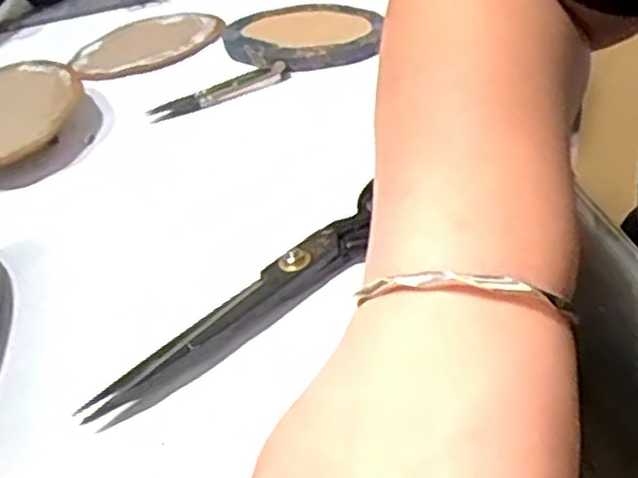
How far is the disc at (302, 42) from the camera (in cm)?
59.7
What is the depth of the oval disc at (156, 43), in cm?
63.3
